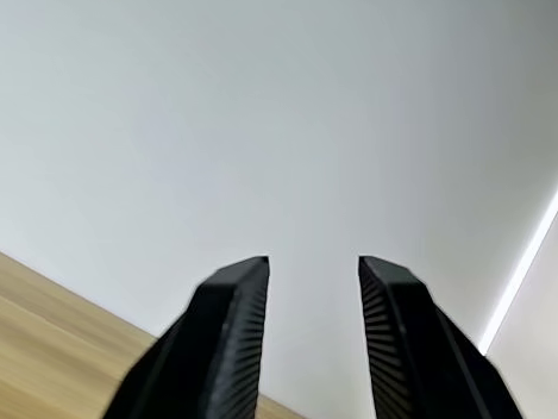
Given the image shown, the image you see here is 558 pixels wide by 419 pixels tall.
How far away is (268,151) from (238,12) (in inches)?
9.51

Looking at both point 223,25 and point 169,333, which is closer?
point 169,333

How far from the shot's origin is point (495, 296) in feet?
2.717

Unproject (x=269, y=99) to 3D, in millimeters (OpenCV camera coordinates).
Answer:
(-17, -201, 685)

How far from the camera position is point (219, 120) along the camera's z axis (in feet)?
2.185

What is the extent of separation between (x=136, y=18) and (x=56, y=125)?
21.8 cm

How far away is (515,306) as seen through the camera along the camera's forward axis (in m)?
0.783

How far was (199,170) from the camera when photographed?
66.0 centimetres

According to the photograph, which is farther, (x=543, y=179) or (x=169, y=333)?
(x=543, y=179)

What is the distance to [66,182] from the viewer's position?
607 mm

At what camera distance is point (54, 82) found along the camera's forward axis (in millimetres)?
600

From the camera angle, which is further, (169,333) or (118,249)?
(118,249)

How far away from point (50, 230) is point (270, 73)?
46.6cm

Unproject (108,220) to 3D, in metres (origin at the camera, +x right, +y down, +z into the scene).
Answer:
(-0.291, 0.020, 0.624)

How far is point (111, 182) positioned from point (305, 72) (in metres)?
0.401

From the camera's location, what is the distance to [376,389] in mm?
69

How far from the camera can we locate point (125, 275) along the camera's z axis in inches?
24.89

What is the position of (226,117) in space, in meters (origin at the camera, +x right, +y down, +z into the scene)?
(-0.094, -0.165, 0.669)

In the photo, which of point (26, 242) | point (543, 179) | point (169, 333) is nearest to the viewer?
point (169, 333)

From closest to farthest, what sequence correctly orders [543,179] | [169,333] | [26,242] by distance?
[169,333] < [26,242] < [543,179]

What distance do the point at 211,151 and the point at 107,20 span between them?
257 millimetres

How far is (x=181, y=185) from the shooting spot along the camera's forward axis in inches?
25.71

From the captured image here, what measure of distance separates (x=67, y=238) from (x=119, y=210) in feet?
0.311
